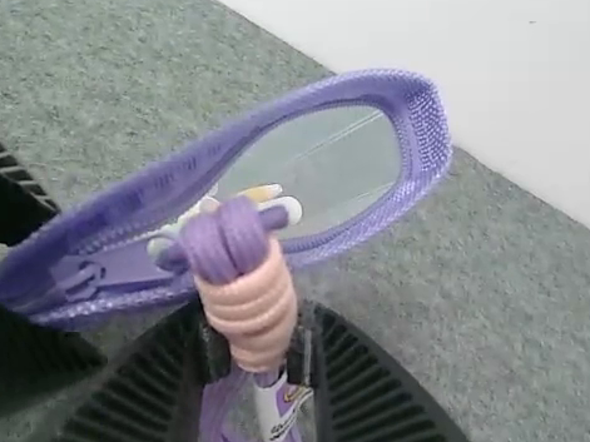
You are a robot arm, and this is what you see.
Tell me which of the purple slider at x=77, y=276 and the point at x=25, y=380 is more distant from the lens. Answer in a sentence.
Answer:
The purple slider at x=77, y=276 is deeper.
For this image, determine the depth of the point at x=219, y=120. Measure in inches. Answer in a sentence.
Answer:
I'd estimate 16.5 in.
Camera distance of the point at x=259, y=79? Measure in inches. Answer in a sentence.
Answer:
The point at x=259, y=79 sits about 18.4 in away.
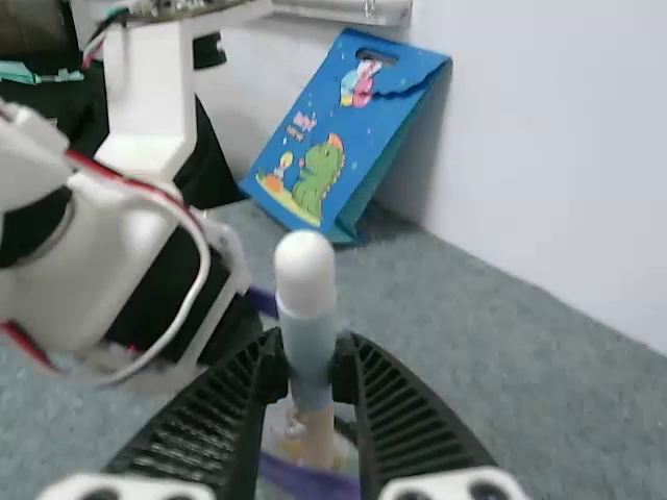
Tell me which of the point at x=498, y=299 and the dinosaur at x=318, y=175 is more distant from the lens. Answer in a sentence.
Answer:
The dinosaur at x=318, y=175 is deeper.
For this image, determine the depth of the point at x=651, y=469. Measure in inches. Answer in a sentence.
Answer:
I'd estimate 12.7 in.
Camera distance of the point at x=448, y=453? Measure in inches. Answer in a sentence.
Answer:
The point at x=448, y=453 sits about 3.3 in away.
